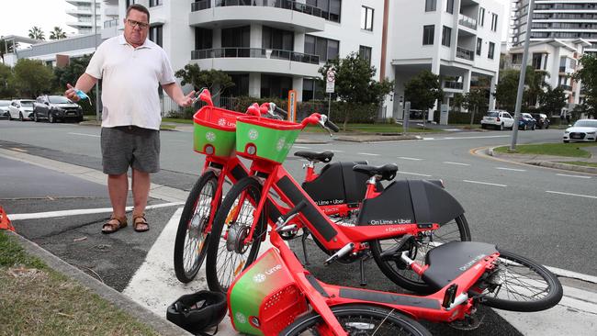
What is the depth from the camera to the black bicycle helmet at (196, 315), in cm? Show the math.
Edge pixels: (166, 312), (226, 312)
True size parallel to the image plane ~ 36.7 cm
Size in the image = 226 - 166 = 60 px
Focal length ~ 460 px
Distance from the camera = focal length * true size / size in the image = 460 * 36.7 / 60 = 281.4 cm
